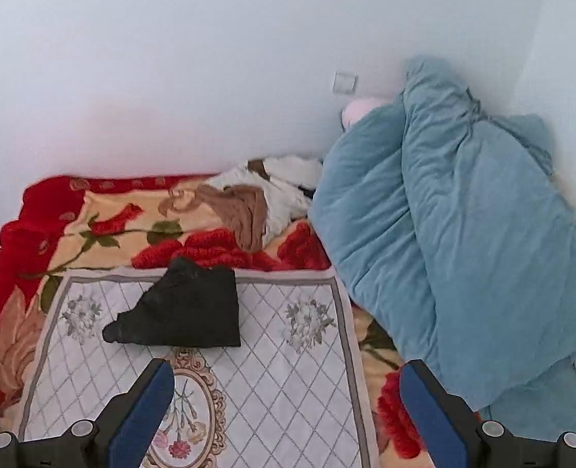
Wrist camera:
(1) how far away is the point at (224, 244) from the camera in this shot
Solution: About 0.898m
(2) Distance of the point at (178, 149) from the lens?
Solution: About 1.060m
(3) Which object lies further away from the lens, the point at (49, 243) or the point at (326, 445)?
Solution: The point at (49, 243)
